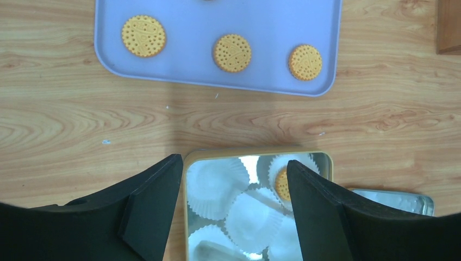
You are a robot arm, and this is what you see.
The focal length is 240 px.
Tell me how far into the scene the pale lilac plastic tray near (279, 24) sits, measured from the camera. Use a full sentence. The pale lilac plastic tray has a depth from the camera of 0.317 m.
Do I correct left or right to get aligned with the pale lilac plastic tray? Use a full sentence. In the photo, the pale lilac plastic tray is found to the right of the gripper.
